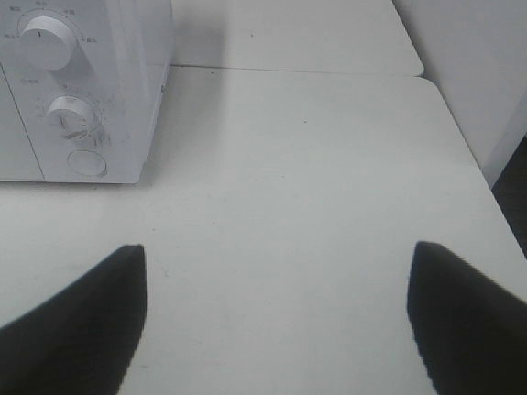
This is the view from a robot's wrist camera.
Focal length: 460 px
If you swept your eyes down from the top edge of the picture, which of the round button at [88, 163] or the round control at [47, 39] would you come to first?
The round control
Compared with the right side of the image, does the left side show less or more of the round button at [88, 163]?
More
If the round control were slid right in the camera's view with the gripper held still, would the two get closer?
Yes
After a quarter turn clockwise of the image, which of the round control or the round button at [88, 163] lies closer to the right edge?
The round control
